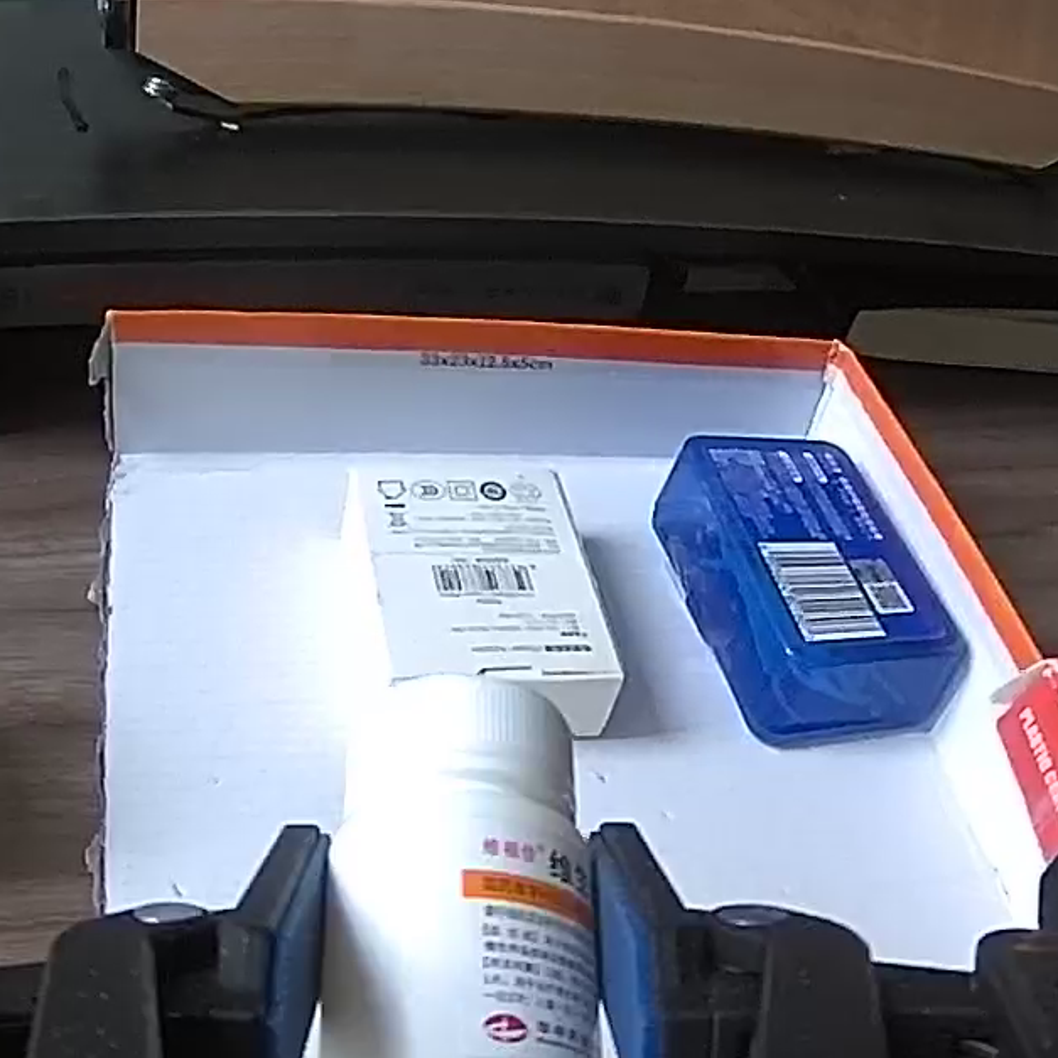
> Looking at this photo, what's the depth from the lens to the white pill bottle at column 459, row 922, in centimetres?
13.0 centimetres
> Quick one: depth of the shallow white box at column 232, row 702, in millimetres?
312 millimetres
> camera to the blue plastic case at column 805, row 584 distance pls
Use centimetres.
32.6 centimetres
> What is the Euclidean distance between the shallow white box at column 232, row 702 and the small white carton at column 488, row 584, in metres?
0.071 metres
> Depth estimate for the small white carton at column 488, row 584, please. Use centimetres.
31.6 centimetres
